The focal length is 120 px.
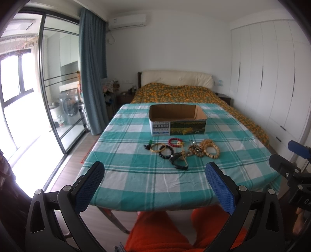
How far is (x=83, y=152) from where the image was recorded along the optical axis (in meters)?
1.597

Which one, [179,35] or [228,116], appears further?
[179,35]

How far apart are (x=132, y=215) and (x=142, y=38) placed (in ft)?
10.089

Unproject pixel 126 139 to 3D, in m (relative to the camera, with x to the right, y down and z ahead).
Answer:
(-0.132, 0.052, 0.562)

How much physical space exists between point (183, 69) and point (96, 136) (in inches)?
91.31

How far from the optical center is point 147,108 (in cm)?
93.9

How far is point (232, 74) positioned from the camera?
240.3 centimetres

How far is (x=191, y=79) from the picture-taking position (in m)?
2.426

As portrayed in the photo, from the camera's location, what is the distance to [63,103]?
207.2cm

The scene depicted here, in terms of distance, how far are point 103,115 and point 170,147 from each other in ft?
6.303

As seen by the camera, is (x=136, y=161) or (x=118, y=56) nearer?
(x=136, y=161)

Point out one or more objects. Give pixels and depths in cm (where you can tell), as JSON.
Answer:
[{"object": "glass sliding door", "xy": [48, 96]}, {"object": "open cardboard box", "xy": [177, 120]}, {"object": "black bead bracelet", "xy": [165, 152]}, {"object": "red bead bracelet", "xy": [175, 141]}, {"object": "black watch", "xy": [178, 161], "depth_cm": 42.9}, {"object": "orange patterned cover", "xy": [184, 93], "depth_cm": 228.7}]

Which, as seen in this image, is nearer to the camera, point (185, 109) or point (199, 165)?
point (199, 165)

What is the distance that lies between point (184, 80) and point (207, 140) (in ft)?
7.410

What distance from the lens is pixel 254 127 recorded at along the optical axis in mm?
1136

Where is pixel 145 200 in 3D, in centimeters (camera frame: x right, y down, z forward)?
(-2.6, 20.1, 29.1)

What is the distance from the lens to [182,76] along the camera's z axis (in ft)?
7.904

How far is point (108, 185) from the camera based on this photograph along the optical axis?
0.330 meters
